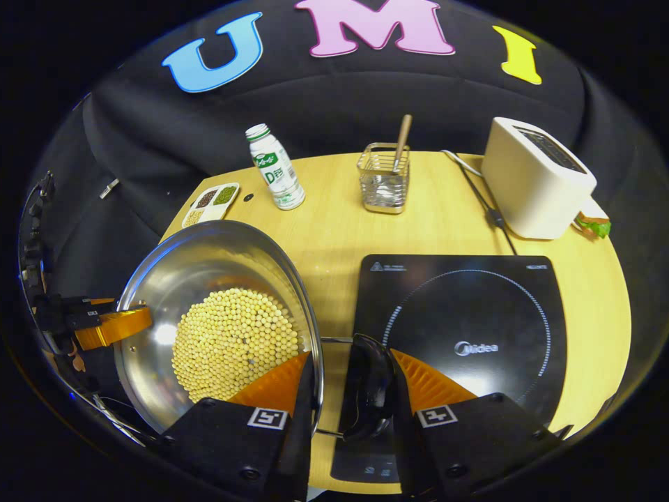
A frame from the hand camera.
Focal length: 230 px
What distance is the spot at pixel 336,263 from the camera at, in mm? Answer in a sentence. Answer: That's 360 mm.
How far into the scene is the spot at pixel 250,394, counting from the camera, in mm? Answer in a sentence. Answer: The depth is 78 mm.
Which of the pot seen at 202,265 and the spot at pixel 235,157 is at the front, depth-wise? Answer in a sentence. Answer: It looks like the pot seen at 202,265 is nearer.
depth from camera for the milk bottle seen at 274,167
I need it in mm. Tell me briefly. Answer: About 372 mm.
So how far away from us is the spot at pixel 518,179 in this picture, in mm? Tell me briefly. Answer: Depth: 246 mm.
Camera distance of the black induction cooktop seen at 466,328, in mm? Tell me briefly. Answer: 202 mm or so.
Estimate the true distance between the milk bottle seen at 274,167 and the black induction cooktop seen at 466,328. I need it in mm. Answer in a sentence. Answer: I get 408 mm.
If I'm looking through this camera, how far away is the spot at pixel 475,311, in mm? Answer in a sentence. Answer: It's 210 mm away.
